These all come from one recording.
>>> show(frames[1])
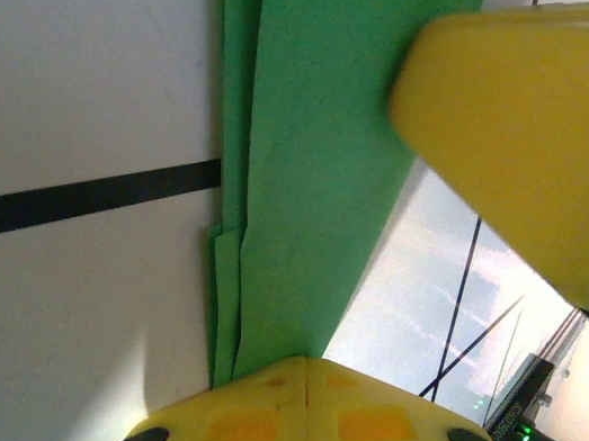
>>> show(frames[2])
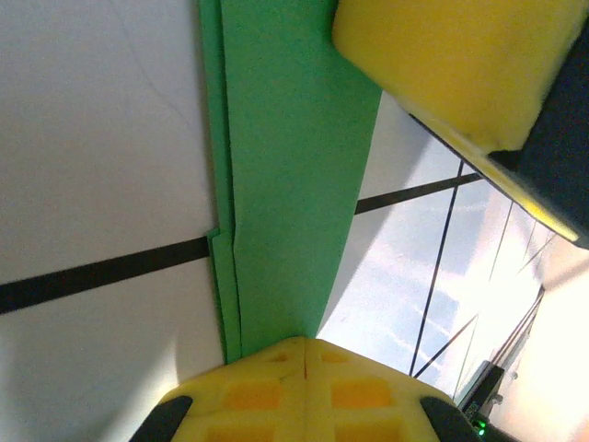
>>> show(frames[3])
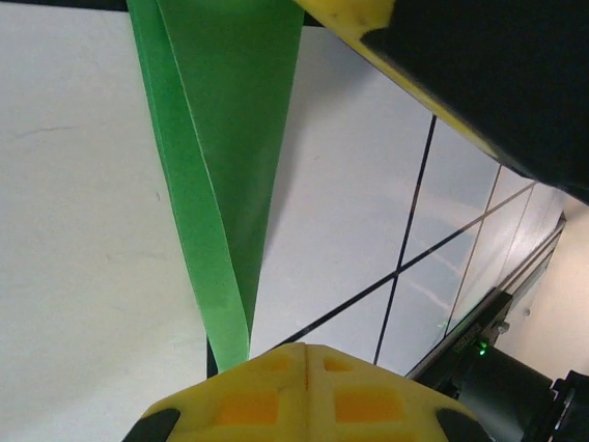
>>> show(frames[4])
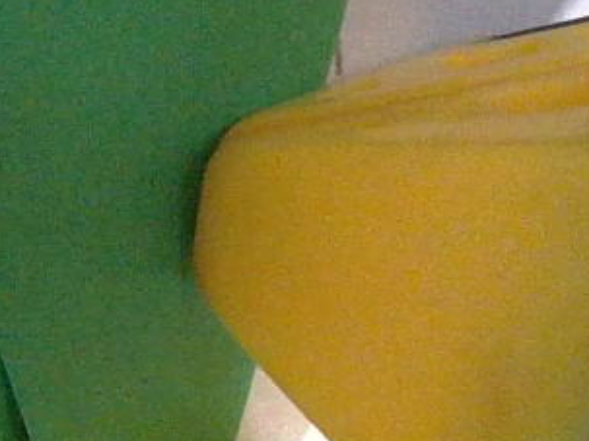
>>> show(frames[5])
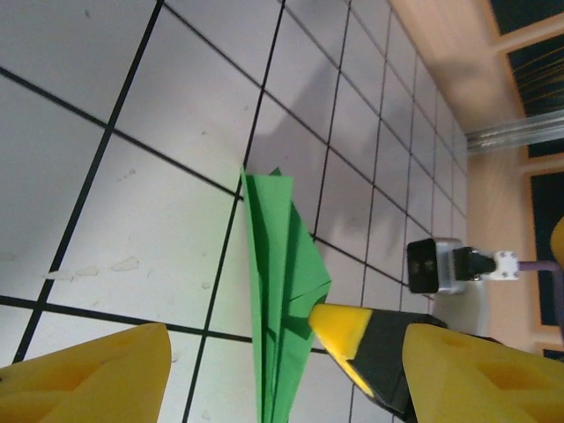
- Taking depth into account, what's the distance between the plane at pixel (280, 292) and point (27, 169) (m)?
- 0.151 m
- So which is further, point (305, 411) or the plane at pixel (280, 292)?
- Point (305, 411)
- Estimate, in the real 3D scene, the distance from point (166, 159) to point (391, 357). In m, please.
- 0.186 m
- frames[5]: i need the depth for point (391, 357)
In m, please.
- 0.208 m
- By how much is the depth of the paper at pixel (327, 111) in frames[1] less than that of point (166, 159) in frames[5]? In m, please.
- 0.158 m
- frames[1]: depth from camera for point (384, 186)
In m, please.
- 0.081 m
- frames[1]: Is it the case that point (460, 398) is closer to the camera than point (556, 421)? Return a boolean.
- True
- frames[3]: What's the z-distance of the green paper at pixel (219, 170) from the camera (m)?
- 0.078 m
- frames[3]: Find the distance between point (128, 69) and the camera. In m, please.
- 0.068 m
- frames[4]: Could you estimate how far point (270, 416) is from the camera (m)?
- 0.093 m
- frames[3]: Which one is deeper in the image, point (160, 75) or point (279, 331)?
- Point (279, 331)
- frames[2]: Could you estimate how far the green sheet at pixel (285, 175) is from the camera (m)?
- 0.071 m
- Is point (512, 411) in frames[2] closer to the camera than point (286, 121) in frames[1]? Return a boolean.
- False
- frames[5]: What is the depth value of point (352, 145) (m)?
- 0.400 m
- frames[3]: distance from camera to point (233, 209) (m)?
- 0.084 m
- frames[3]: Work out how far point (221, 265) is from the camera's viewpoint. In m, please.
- 0.092 m
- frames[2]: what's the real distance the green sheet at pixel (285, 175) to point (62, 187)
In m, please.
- 0.038 m
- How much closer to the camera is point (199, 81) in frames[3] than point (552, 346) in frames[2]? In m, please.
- 0.468 m
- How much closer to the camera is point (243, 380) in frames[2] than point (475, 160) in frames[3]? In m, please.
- 0.133 m
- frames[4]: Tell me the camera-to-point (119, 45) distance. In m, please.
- 0.058 m
